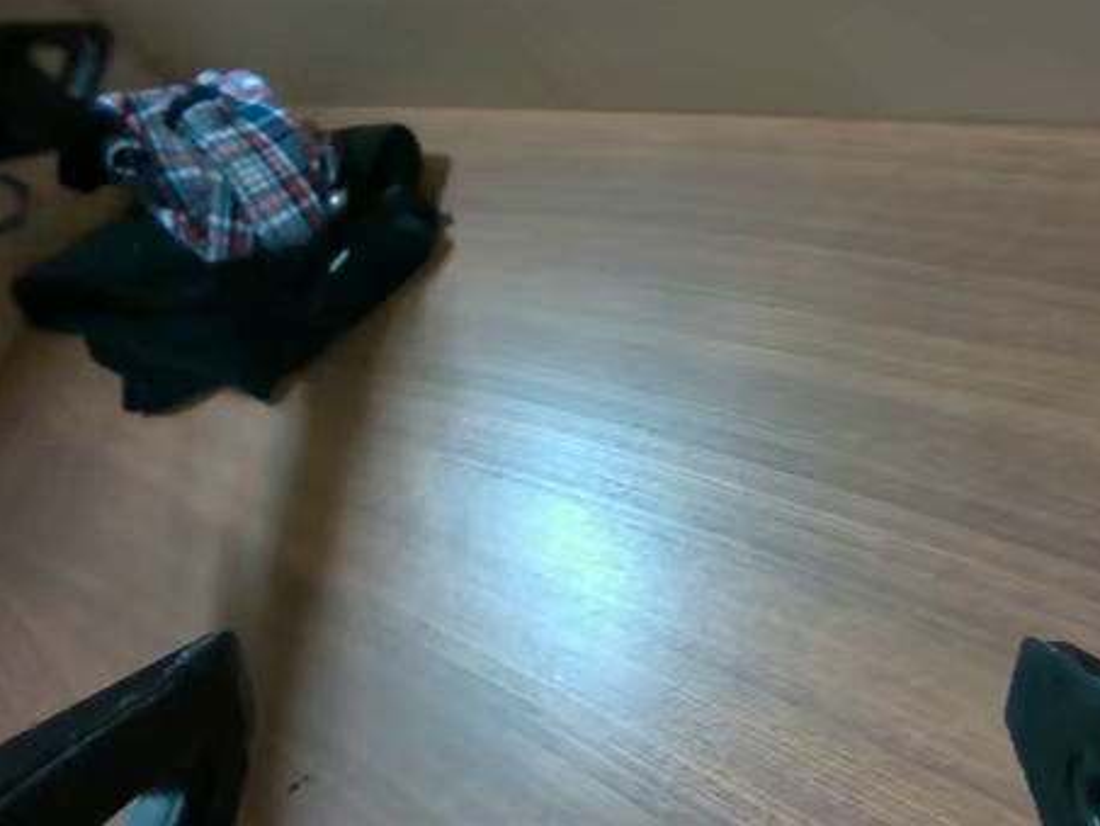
Teleop here, how wide is the plaid so I can set the jaws? Round it. About 13 cm
